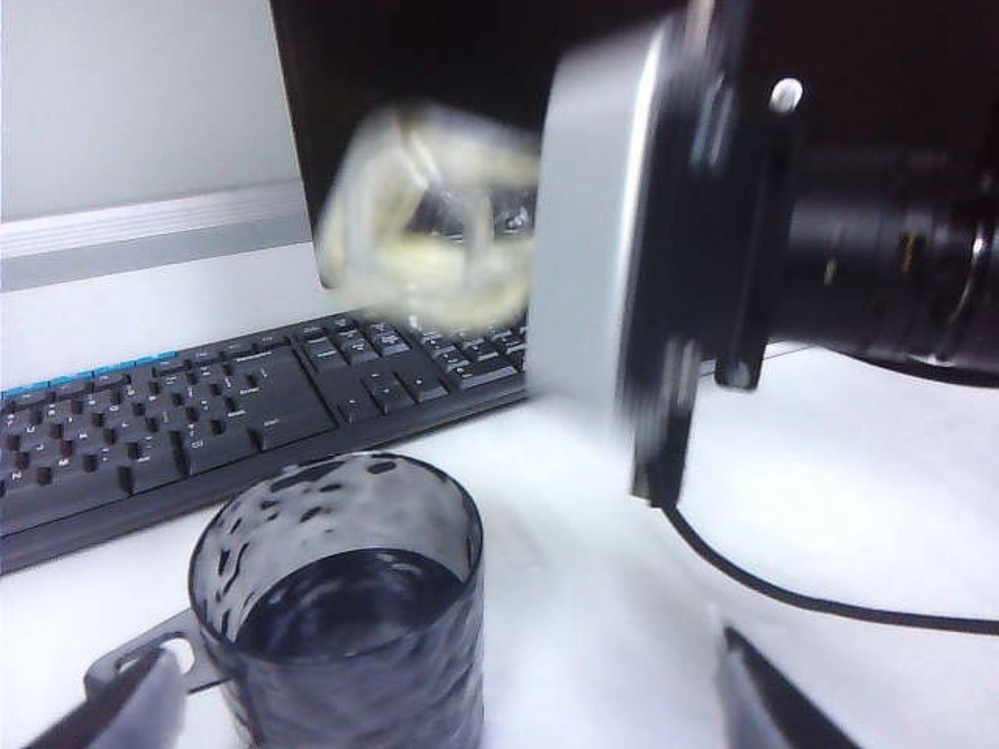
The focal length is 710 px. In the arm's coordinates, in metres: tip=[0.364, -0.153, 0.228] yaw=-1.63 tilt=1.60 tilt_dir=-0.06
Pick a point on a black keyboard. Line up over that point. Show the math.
Black keyboard: pixel (202, 406)
Where the gripper would land: below the picture
Gap right in the picture ≈ -0.158 m
Gap up in the picture ≈ 0.255 m
Picture right, in the arm's axes = (cos(yaw), sin(yaw)) = (cos(-1.63), sin(-1.63)) = (-0.059, -0.998)
Picture up, in the arm's axes = (-sin(yaw), cos(yaw)) = (0.998, -0.059)
Move = gap right × picture right + gap up × picture up = -0.158 × (-0.059, -0.998) + 0.255 × (0.998, -0.059) = (0.264, 0.143) m
Target = tip + move = (0.364, -0.153) + (0.264, 0.143) = (0.628, -0.010) m
Distance to move = √(0.264² + 0.143²) = 0.300 m
Already lined up (within 0.02 m)? 0.300 ≥ 0.02, so no
